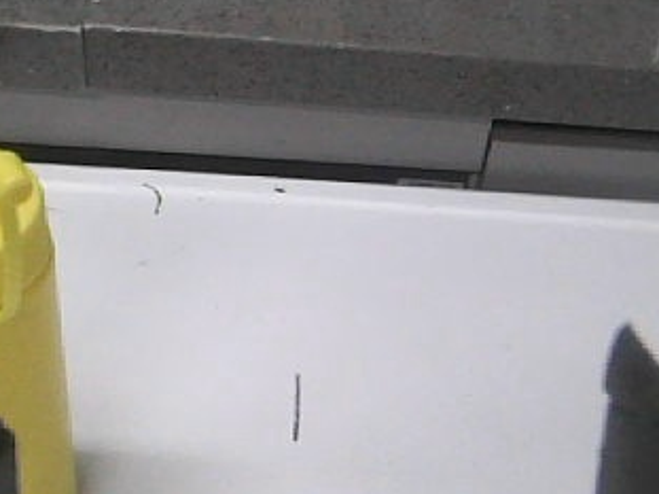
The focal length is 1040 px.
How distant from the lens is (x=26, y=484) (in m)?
0.371

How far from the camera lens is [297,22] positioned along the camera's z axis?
55.1 centimetres

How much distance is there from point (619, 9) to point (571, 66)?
0.244 feet

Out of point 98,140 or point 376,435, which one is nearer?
point 376,435

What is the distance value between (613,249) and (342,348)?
0.568ft

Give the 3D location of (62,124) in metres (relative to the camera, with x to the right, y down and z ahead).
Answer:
(-0.150, -0.069, 0.578)

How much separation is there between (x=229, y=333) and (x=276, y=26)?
0.540ft

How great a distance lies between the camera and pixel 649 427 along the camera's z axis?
0.338 ft

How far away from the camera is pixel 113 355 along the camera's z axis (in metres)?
0.489

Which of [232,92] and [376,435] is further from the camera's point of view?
[232,92]

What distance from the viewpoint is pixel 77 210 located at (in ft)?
1.846

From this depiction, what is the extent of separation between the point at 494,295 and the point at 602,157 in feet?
0.390

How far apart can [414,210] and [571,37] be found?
0.127 m

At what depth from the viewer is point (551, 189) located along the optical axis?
24.28 inches

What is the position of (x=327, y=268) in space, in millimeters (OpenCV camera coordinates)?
(-1, 11, 548)

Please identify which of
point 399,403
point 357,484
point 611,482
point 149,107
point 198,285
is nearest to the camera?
point 611,482

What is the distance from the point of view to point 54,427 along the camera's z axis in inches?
14.52

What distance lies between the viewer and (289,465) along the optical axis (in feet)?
1.484

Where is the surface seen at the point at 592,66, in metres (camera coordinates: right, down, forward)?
(0.136, -0.094, 0.545)

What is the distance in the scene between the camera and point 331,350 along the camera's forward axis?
0.504 metres

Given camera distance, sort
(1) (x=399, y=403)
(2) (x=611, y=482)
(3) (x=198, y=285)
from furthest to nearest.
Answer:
(3) (x=198, y=285) → (1) (x=399, y=403) → (2) (x=611, y=482)

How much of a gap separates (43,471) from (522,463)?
8.13 inches

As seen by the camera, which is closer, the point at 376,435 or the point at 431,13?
the point at 376,435
